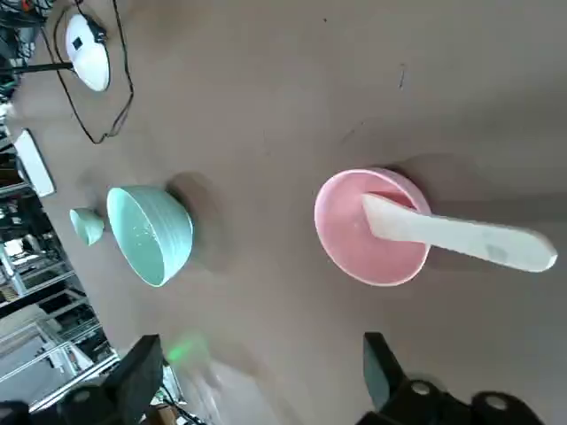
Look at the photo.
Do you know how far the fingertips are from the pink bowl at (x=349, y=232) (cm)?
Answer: 23.9 centimeters.
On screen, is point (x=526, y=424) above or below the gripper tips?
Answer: Below.
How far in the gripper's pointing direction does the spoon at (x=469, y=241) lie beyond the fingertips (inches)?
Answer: 3.3 inches.
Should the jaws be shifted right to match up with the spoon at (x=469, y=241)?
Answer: Yes.
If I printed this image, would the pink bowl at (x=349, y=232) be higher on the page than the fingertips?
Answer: Yes.
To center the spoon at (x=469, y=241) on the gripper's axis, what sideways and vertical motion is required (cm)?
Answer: Right by 13.6 centimeters, then up by 2.6 centimeters.
